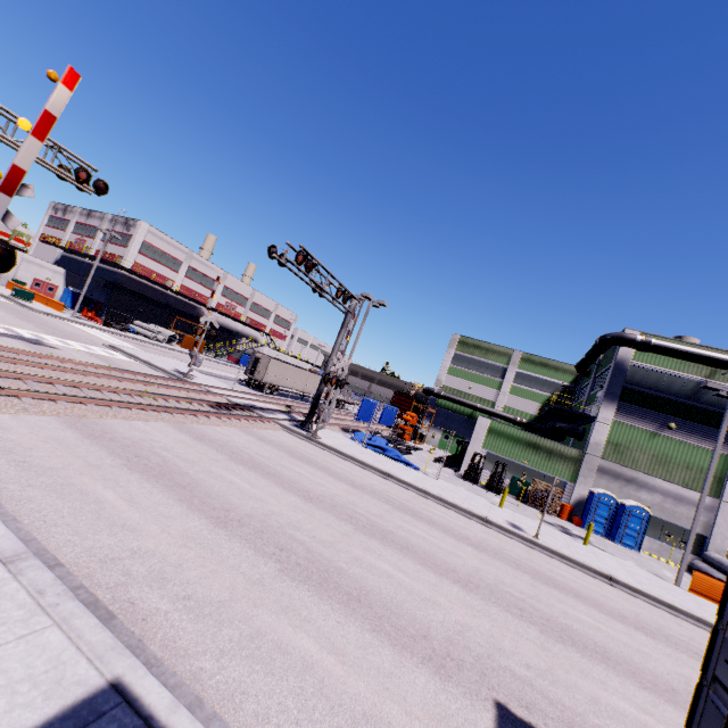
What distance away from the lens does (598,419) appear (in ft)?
89.6

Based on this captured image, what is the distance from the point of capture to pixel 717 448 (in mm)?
17688

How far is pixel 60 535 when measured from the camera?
18.7 feet

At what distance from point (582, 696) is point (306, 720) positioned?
550 cm

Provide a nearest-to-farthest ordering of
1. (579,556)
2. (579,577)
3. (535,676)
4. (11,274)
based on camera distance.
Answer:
(535,676), (579,577), (579,556), (11,274)

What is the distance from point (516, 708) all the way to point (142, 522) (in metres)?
7.05

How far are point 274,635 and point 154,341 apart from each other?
163 ft

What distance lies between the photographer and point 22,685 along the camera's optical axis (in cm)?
324

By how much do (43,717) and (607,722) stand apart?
26.3 feet

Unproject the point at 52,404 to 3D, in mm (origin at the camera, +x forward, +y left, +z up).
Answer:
(11000, 9402, -1220)

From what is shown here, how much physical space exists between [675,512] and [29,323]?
46620 mm

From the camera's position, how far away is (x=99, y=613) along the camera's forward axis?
14.7 feet

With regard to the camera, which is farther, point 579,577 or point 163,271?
point 163,271

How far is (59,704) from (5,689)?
1.55 ft

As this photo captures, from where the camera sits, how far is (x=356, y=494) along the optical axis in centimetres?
1384

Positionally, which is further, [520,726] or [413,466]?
[413,466]

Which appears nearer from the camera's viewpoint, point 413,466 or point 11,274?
point 413,466

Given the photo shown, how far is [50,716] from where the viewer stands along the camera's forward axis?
3.09 metres

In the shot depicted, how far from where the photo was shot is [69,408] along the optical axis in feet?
36.9

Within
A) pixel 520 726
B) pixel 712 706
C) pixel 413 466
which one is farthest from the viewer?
pixel 413 466

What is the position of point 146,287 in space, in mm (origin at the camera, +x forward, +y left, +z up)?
(53719, 32147, 11331)

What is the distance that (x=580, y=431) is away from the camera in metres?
30.7

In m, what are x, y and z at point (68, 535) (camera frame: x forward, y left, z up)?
(5.78, 4.69, -2.72)
